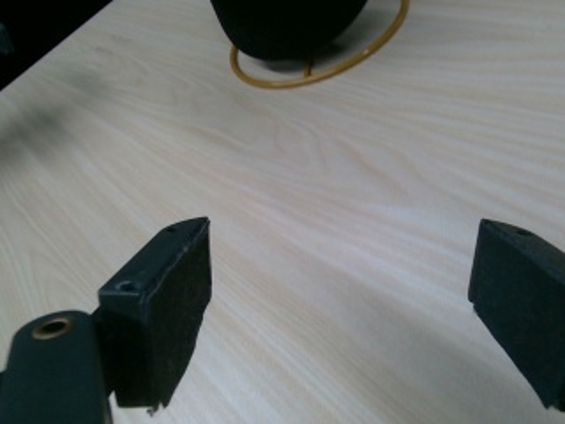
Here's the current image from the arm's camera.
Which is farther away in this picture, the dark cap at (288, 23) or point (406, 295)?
The dark cap at (288, 23).
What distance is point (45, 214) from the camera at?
33.5cm.
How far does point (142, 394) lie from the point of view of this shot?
7.0cm.
